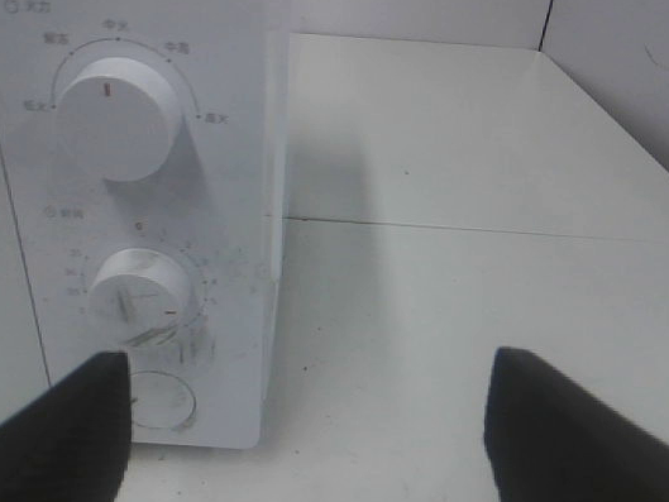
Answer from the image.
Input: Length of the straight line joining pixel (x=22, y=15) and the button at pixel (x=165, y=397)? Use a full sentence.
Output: From pixel (x=22, y=15) to the button at pixel (x=165, y=397) it is 6.6 in.
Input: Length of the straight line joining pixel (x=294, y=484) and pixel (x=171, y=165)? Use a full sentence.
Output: From pixel (x=294, y=484) to pixel (x=171, y=165) it is 6.7 in.
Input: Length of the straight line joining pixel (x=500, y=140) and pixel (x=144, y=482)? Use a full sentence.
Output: From pixel (x=500, y=140) to pixel (x=144, y=482) it is 21.9 in.
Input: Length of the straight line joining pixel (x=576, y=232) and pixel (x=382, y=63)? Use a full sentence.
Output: From pixel (x=576, y=232) to pixel (x=382, y=63) it is 19.9 in.
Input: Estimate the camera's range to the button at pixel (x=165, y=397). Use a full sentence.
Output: The z-distance from the camera to the button at pixel (x=165, y=397) is 11.2 in.
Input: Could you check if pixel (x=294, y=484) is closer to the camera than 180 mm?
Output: No.
